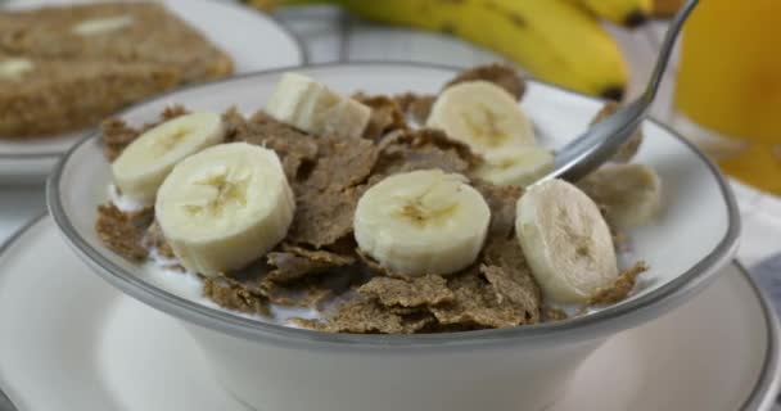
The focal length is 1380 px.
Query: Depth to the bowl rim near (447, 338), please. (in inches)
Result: approximately 11.8 in
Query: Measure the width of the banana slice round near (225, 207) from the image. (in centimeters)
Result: approximately 3.1 cm
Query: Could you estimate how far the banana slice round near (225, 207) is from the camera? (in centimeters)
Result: approximately 35.3 cm
